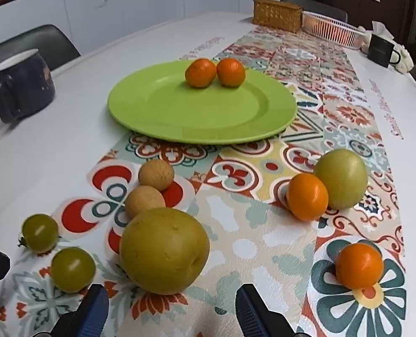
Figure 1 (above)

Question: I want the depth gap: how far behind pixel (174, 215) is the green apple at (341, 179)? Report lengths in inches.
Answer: 2.0

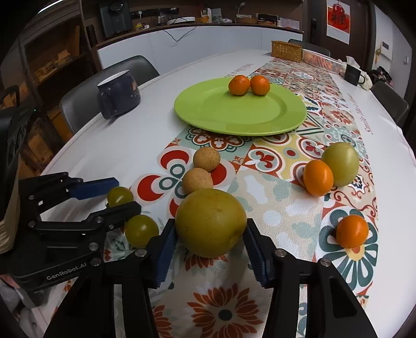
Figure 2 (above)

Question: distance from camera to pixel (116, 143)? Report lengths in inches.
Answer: 9.0

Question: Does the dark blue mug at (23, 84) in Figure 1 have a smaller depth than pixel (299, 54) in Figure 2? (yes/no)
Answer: yes

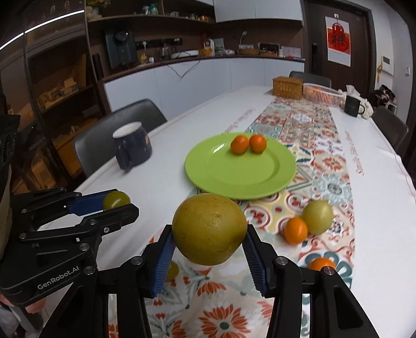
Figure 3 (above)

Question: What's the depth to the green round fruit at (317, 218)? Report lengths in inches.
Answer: 7.1

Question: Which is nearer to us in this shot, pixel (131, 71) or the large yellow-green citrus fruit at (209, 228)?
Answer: large yellow-green citrus fruit at (209, 228)

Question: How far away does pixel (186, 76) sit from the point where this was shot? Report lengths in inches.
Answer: 50.0

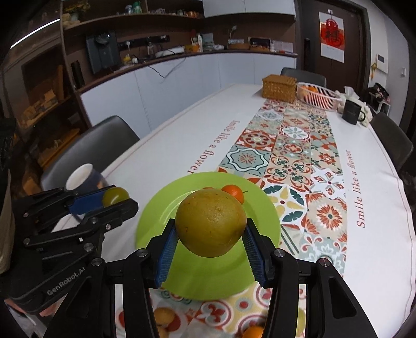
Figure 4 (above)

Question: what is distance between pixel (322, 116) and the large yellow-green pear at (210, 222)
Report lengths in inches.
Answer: 28.0

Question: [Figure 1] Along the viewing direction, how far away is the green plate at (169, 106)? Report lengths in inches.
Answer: 11.7

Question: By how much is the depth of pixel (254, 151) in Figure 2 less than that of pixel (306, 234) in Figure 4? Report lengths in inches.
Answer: 1.2

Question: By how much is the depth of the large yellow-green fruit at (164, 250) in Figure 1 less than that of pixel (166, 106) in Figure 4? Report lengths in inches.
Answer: 40.0

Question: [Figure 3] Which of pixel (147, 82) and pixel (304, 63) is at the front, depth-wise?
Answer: pixel (147, 82)

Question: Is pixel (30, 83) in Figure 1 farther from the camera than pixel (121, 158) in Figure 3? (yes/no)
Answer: no

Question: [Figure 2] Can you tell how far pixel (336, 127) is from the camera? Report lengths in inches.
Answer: 8.4

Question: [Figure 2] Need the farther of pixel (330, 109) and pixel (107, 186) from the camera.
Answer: pixel (330, 109)

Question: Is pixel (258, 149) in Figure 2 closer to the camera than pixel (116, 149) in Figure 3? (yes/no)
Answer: yes

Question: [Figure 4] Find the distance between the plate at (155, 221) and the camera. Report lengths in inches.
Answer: 9.8

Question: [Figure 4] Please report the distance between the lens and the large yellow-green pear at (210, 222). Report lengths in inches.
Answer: 3.7

